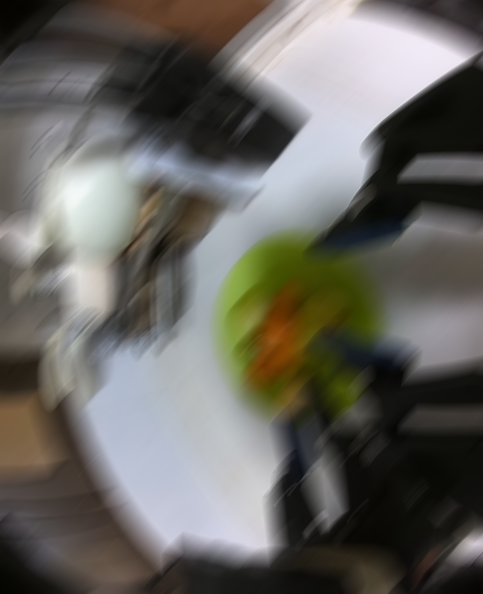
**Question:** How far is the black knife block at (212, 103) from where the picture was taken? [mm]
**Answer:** About 163 mm.

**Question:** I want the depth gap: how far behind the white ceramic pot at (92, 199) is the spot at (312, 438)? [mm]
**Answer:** Close to 86 mm.

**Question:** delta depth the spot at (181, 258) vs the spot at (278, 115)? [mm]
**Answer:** 204 mm.

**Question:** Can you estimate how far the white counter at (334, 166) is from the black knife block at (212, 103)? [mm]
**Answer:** roughly 147 mm

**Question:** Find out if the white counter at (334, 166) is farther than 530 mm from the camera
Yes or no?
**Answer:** No

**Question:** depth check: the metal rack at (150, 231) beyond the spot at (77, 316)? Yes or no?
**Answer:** No

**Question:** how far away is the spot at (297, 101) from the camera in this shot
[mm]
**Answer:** Looks like 231 mm.

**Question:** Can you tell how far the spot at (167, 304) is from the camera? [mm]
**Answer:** 341 mm.

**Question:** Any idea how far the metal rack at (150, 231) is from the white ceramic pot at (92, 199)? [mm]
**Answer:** Around 81 mm, point to point.

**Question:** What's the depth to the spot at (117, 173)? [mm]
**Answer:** The camera is 178 mm from the spot at (117, 173).

